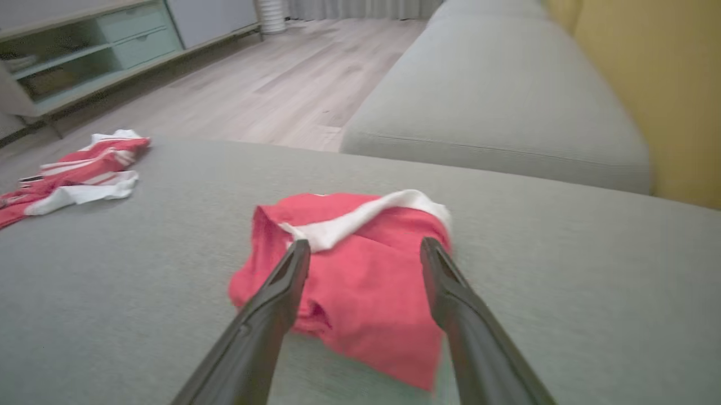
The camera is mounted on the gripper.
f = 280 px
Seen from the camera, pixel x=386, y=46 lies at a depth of 225 cm.
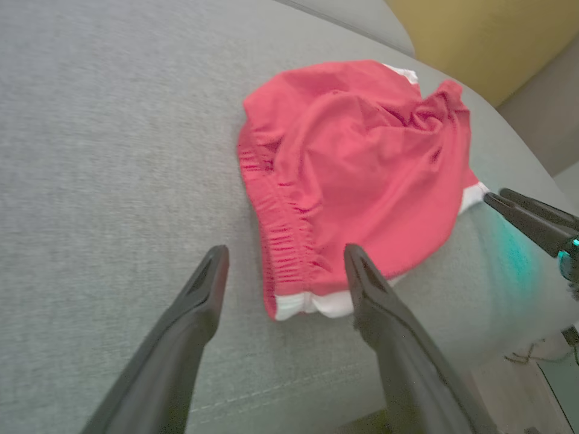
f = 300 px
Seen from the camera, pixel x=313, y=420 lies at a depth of 17 cm.
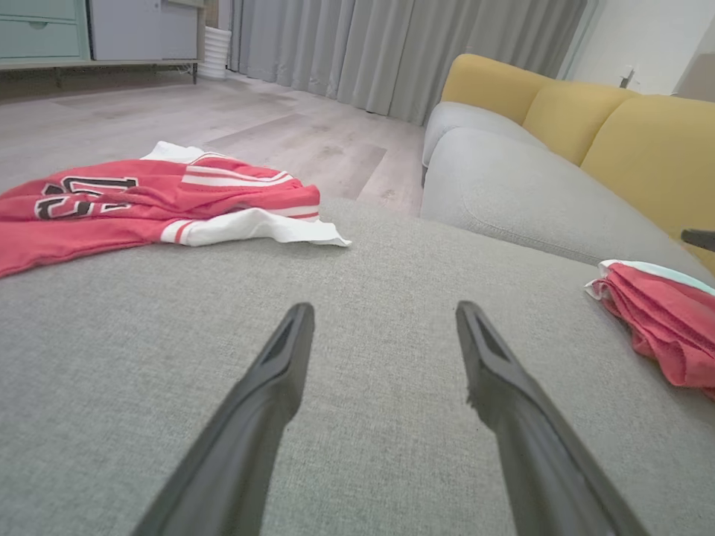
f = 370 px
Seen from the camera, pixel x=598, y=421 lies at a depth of 21 cm.
